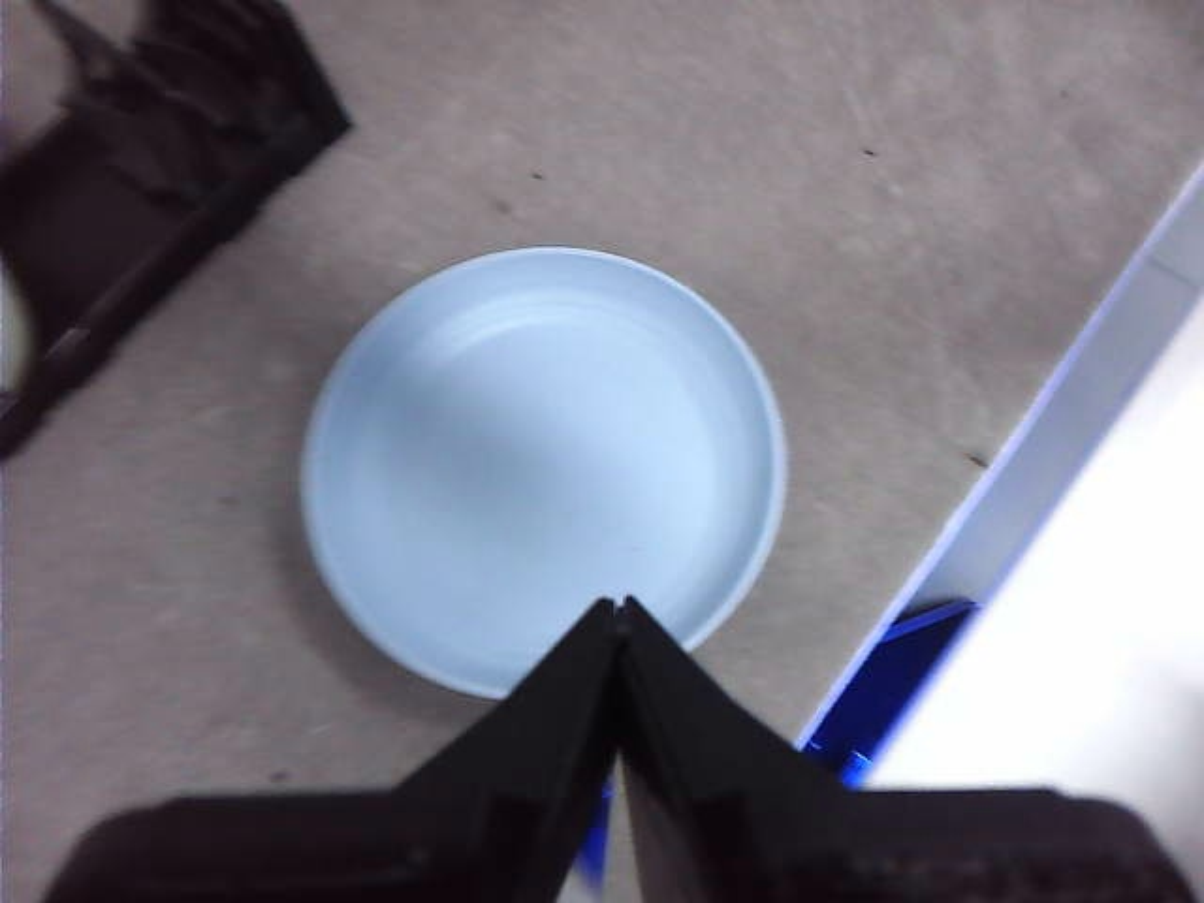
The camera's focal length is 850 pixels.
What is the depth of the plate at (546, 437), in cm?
35.8
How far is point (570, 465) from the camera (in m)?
0.378
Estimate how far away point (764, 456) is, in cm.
36.3
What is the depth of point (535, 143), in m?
0.442
